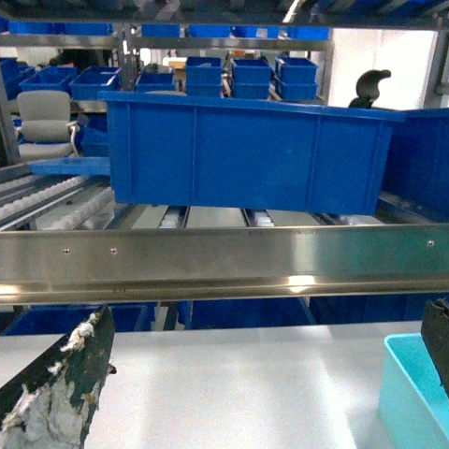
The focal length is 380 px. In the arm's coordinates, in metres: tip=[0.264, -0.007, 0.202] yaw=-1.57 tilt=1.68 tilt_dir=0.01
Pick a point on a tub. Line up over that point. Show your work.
Tub: at (417, 394)
Spot straight below the gripper: below the image
Offset right in the image ≈ 0.157 m
Offset up in the image ≈ 0.165 m
Image right, in the arm's axes = (cos(yaw), sin(yaw)) = (cos(-1.57), sin(-1.57)) = (0.001, -1.000)
Image up, in the arm's axes = (-sin(yaw), cos(yaw)) = (1.000, 0.001)
Move = offset right × image right + offset up × image up = 0.157 × (0.001, -1.000) + 0.165 × (1.000, 0.001) = (0.165, -0.157) m
New position = tip + move = (0.264, -0.007) + (0.165, -0.157) = (0.429, -0.164) m
Distance to move = √(0.165² + (-0.157)²) = 0.228 m
Lined up already (within 0.02 m)? 0.228 ≥ 0.02, so no
